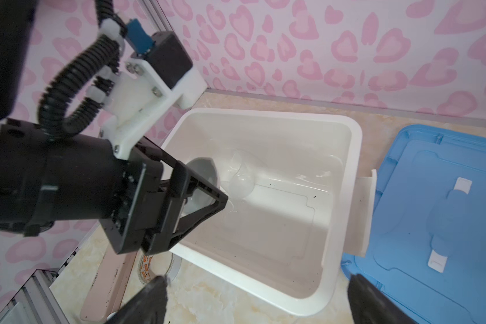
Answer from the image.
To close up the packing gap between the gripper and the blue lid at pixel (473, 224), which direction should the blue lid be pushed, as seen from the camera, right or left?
left

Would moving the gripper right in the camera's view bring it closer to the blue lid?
yes

